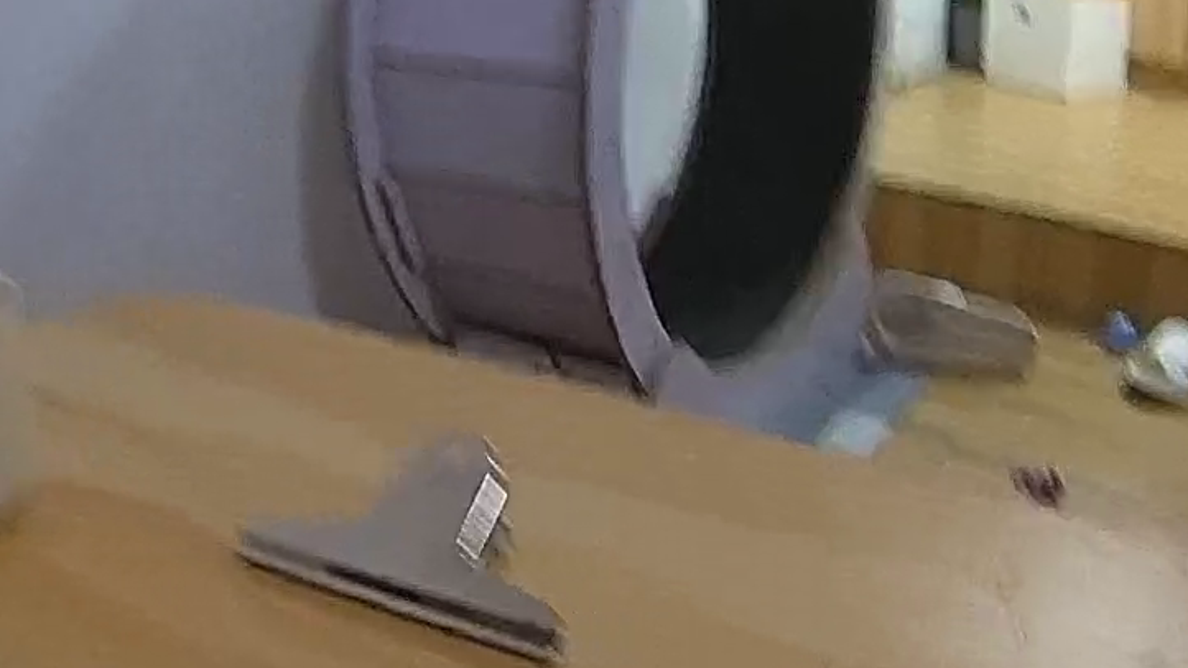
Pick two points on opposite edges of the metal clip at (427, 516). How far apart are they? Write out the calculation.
True span ≈ 5.0 cm
Opposite edges: (395, 612), (453, 439)
Span in the image = √((453 − 395)² + (612 − 439)²) = 182 px
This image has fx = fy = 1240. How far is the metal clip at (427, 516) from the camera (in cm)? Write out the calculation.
Distance from the camera = focal length × true span ÷ span in the image = 1240 × 5.0 ÷ 182 = 34.1 cm
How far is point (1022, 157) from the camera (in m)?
2.13
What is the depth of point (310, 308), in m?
1.38
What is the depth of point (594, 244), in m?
1.06
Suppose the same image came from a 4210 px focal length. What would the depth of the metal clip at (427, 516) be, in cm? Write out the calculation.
Distance from the camera = focal length × true span ÷ span in the image = 4210 × 5.0 ÷ 182 = 115.7 cm
